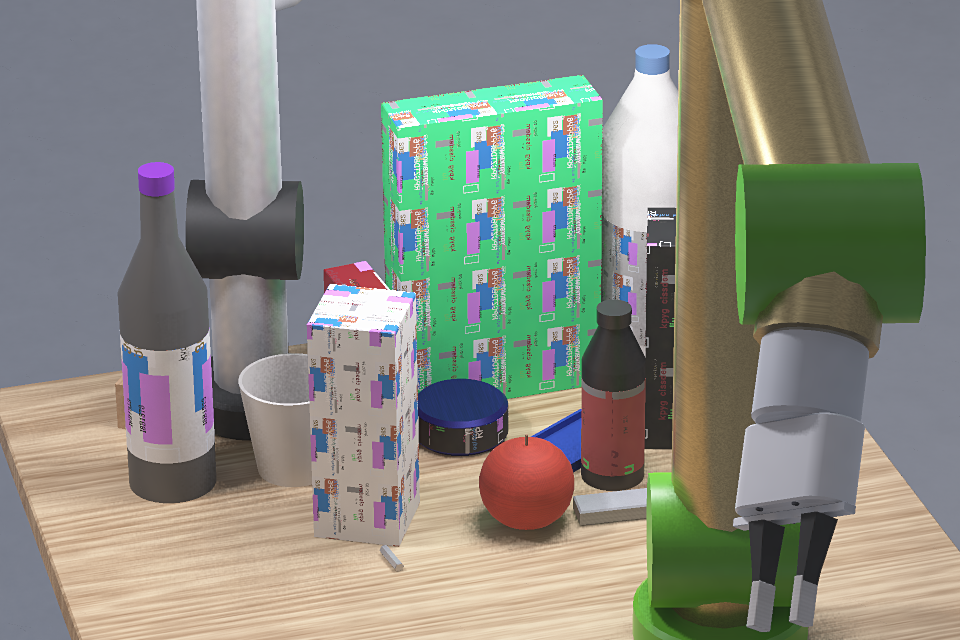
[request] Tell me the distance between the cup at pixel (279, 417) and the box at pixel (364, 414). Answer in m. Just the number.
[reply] 0.12
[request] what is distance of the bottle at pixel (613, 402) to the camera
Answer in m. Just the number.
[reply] 3.24
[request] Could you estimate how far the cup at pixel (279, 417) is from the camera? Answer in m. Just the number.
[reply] 3.24
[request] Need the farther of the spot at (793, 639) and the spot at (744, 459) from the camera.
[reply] spot at (793, 639)
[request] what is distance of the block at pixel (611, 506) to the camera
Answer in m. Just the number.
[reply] 3.23
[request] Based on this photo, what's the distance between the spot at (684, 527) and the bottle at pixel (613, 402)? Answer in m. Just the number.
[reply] 0.28
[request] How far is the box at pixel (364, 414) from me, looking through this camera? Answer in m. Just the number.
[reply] 3.15
